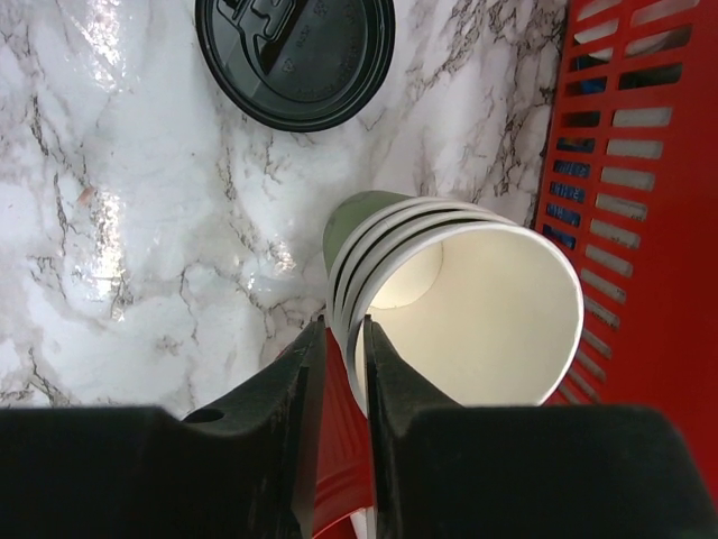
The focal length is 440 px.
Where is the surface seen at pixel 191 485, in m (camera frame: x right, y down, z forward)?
(-0.017, 0.021, 0.043)

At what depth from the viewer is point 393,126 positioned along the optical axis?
0.280m

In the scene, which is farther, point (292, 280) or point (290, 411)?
point (292, 280)

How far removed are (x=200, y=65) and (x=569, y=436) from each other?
0.883ft

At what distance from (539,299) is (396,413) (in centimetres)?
12.0

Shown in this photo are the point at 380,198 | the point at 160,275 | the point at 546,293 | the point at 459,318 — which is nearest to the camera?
the point at 546,293

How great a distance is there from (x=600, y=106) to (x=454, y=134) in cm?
8.6

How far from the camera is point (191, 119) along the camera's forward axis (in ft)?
0.828

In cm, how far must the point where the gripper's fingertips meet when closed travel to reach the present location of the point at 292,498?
7.3

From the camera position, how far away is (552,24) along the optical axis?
0.281m

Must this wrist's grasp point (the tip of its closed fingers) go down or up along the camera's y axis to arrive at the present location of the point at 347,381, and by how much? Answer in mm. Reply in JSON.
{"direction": "down", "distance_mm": 43}

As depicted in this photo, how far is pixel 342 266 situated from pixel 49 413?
0.138 m

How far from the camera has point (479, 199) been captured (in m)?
0.310

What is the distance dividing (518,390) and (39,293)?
0.275m

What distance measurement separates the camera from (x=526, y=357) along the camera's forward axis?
182 mm

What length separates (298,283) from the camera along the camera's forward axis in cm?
30.0

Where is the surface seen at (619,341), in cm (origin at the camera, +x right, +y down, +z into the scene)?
(13.8, 3.8, 23.5)

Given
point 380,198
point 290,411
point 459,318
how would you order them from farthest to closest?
point 380,198
point 459,318
point 290,411

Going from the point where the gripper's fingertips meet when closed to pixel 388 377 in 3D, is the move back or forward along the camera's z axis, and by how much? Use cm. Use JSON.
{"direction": "back", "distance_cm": 5.4}

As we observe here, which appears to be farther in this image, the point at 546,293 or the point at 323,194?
the point at 323,194

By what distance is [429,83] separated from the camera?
276 millimetres

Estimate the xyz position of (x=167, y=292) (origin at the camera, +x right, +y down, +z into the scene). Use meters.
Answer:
(-0.125, 0.013, 0.282)

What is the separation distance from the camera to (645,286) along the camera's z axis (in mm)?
218

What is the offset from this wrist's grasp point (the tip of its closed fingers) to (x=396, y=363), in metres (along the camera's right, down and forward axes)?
(0.014, 0.002, -0.045)

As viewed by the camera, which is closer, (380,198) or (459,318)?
(459,318)

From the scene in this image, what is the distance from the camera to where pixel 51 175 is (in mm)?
246

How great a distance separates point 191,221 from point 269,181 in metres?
0.054
